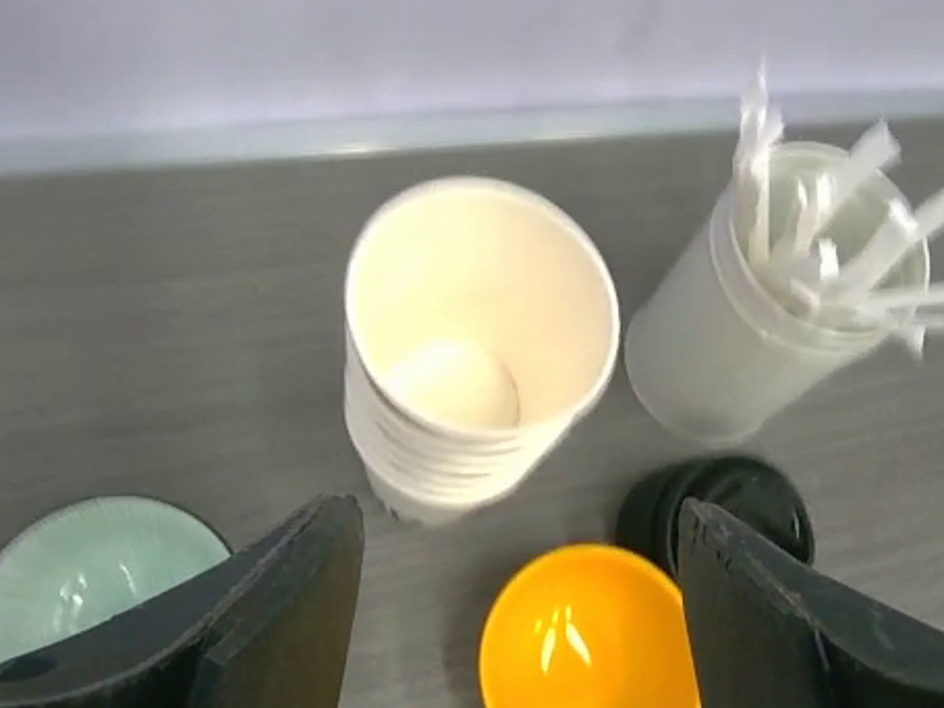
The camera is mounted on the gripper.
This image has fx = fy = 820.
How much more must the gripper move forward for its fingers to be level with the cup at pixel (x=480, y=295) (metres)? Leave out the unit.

0.155

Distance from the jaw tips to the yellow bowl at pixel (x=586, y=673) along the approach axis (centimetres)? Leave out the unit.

8.1

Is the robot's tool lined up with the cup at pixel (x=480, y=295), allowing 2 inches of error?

Nope.

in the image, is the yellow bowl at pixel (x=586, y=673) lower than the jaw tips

Yep.

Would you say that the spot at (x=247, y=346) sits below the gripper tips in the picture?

Nope.

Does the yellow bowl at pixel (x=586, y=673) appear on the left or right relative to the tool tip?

right

